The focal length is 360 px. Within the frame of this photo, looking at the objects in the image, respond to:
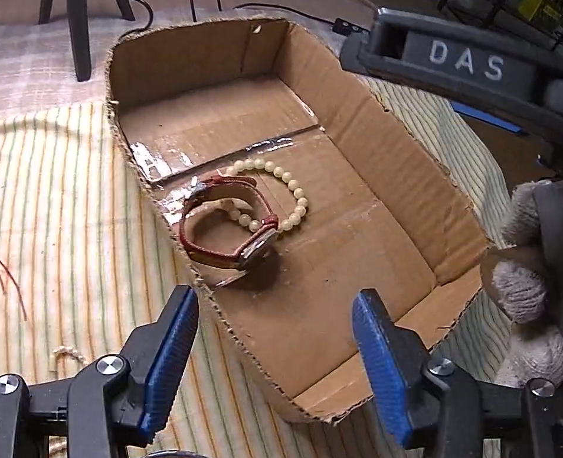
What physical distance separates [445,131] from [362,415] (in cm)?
29.8

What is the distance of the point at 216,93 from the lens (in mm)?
289

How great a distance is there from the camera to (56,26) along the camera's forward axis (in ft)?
0.962

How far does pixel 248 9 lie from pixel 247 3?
0.039 ft

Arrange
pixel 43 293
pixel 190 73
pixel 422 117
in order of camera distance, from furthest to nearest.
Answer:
pixel 422 117 > pixel 190 73 > pixel 43 293

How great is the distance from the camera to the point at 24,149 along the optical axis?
21.6cm

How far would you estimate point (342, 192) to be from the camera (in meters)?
0.277

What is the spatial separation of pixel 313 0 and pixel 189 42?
301mm

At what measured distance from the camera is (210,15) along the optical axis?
359 millimetres

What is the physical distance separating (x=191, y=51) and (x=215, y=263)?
170 millimetres

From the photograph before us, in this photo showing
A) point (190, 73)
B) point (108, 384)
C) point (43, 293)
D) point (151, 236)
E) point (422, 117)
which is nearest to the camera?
point (108, 384)

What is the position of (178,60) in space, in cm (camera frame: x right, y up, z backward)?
(-8.0, 13.0, -25.4)

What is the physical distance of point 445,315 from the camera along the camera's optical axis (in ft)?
0.635

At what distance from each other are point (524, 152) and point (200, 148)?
1.287 meters

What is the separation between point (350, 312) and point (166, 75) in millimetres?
221

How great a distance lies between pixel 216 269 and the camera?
21.7cm

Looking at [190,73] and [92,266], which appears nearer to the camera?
[92,266]

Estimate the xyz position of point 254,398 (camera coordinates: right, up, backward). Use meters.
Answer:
(-0.015, -0.098, -0.194)

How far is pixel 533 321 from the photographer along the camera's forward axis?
109 mm

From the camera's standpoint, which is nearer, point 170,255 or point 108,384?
point 108,384

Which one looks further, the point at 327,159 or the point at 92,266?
the point at 327,159

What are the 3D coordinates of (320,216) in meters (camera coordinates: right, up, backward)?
(0.028, 0.009, -0.260)

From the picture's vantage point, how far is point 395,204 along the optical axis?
0.273 meters
